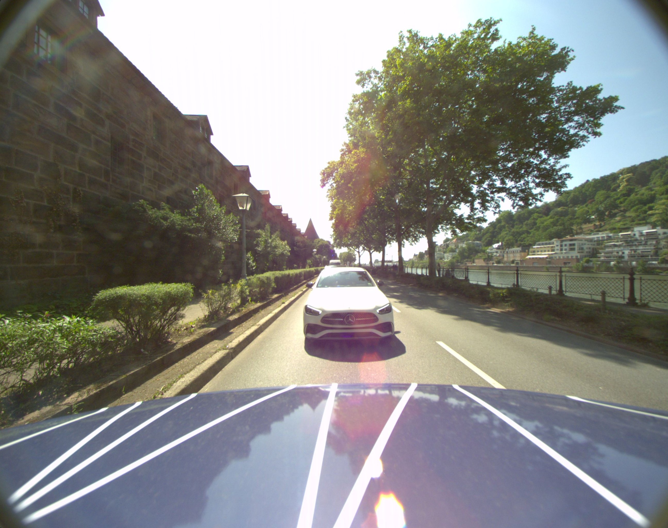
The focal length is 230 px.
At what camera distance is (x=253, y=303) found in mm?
7542

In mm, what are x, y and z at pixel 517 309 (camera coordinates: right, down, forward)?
(5893, 1390, 7602)

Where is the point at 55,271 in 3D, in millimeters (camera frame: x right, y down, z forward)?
(-7784, 122, 6534)

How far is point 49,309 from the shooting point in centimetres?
597

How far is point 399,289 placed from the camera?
15.6 metres

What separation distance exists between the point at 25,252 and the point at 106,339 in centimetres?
555

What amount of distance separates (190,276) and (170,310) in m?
7.44

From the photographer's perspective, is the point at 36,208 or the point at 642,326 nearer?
the point at 642,326

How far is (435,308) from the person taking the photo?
9060 mm

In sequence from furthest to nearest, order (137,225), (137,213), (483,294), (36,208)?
(483,294) > (137,225) > (137,213) > (36,208)

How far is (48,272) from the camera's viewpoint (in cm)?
636

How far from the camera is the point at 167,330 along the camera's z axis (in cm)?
347

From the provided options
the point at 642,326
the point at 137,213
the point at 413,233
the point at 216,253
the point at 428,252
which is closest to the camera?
the point at 642,326

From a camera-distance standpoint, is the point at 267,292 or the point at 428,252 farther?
the point at 428,252

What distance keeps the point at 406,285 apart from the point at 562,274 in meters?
9.49

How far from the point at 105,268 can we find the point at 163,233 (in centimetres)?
193

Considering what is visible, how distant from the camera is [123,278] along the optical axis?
26.0ft

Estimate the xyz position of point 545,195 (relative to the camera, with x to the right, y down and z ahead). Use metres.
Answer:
(14.60, -4.93, 16.32)

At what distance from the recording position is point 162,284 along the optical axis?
8.89 m

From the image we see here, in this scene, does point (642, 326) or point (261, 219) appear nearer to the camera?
point (642, 326)

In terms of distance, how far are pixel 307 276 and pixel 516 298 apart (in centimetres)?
1399

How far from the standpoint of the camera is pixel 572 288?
9968mm

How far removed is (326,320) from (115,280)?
872 centimetres
